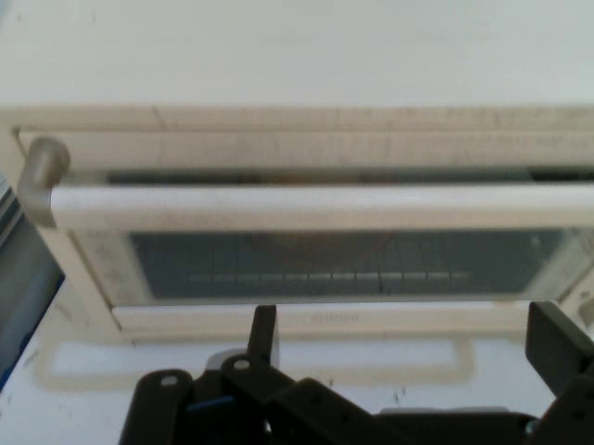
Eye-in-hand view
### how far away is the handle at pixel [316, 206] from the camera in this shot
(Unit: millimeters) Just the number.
292

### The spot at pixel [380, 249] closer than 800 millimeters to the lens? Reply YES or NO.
YES

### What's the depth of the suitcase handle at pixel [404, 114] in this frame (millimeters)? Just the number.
Suitcase handle not found

